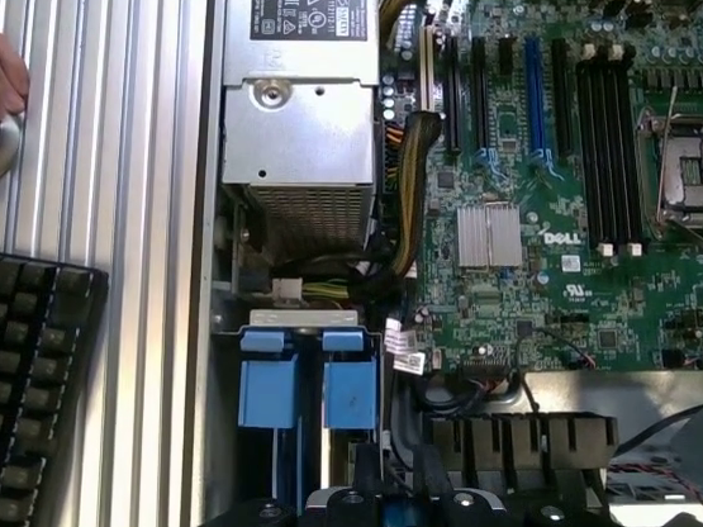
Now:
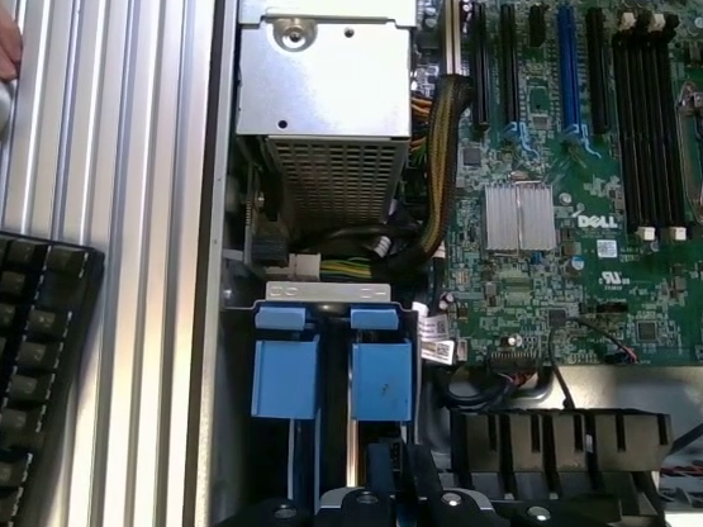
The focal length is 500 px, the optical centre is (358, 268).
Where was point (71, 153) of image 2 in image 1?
[76, 180]
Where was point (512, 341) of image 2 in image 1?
[482, 350]
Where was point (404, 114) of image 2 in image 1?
[368, 162]
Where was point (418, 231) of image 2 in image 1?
[391, 254]
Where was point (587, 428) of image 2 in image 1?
[541, 431]
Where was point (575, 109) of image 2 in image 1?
[541, 134]
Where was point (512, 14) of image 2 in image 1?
[482, 45]
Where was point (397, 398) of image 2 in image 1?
[363, 409]
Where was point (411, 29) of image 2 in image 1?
[373, 87]
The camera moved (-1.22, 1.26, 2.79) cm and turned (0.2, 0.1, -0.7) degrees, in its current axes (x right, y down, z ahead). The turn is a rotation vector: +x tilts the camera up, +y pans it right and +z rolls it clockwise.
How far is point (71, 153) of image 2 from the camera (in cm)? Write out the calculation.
Match in image 1: (76, 180)
Lens distortion: small
With the camera's turn undone = (76, 180) rotated by (-0.2, -0.1, 0.7) degrees = (76, 178)
Parallax in y = 178 - 153 = 25 px
Pixels from centre = 178 - 268 = -90 px
Depth = (focal length * move down - pixels from centre * move ahead) / parallax = (500 * 1.26 - (-90) * 2.79) / 25 = (630 - (-251.1)) / 25 = 881.1 / 25 = 35.2 cm
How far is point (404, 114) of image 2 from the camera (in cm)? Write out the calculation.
Match in image 1: (368, 162)
Lens distortion: small
With the camera's turn undone = (368, 162) rotated by (-0.2, -0.1, 0.7) degrees = (368, 164)
Parallax in y = 164 - 114 = 50 px
Pixels from centre = 164 - 268 = -104 px
Depth = (focal length * move down - pixels from centre * move ahead) / parallax = (500 * 1.26 - (-104) * 2.79) / 50 = (630 - (-290.16)) / 50 = 920.16 / 50 = 18.4 cm
